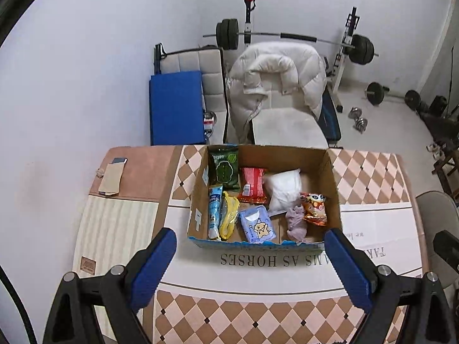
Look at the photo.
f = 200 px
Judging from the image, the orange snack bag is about 7cm long.
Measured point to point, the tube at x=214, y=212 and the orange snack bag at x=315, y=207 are 24cm apart.
